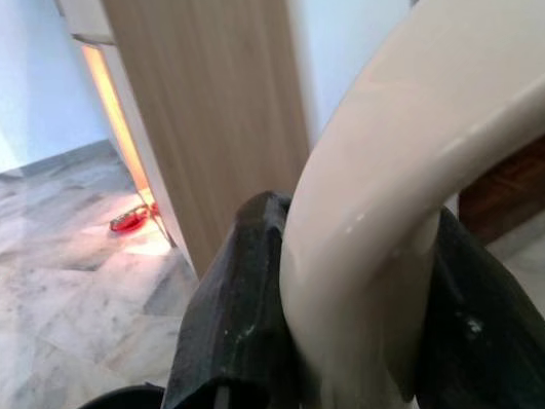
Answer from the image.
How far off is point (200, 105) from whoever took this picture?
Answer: 103.0 cm
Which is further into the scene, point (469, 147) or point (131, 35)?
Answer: Point (131, 35)
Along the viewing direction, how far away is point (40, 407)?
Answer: 102.7 cm
